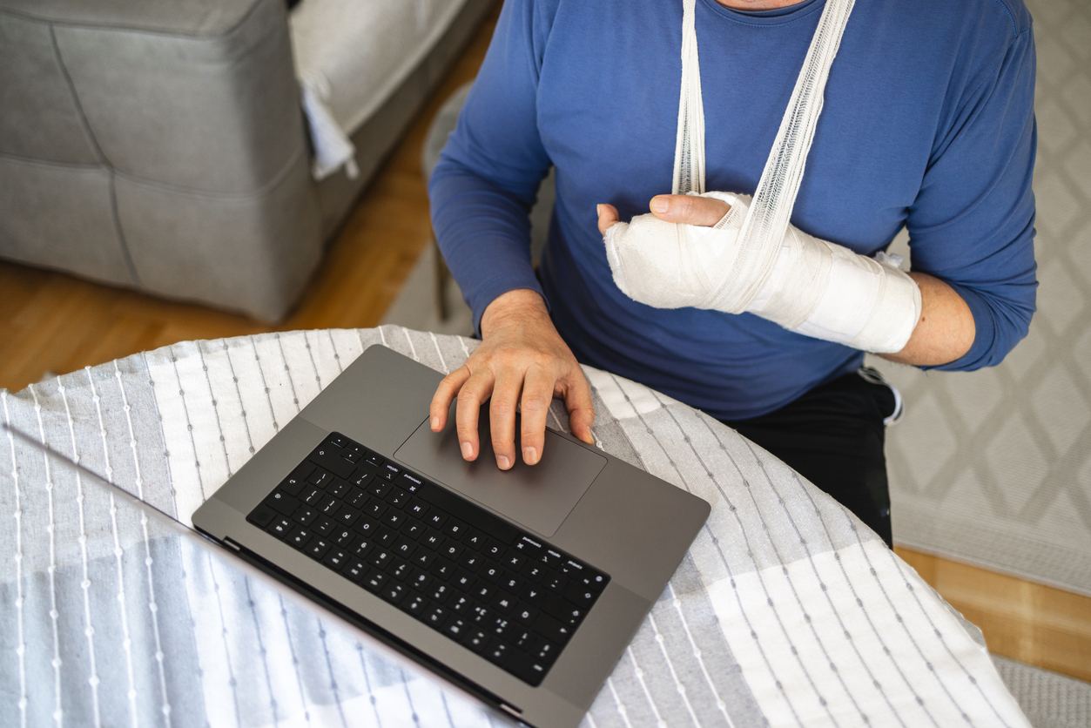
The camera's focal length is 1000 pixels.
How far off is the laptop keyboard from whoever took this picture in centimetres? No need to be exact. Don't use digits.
Seventy-seven centimetres

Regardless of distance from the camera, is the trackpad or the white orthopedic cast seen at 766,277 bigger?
The white orthopedic cast

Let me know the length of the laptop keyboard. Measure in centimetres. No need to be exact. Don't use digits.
Twenty-five centimetres

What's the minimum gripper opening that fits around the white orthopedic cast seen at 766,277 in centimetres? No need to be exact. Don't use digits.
Nine centimetres

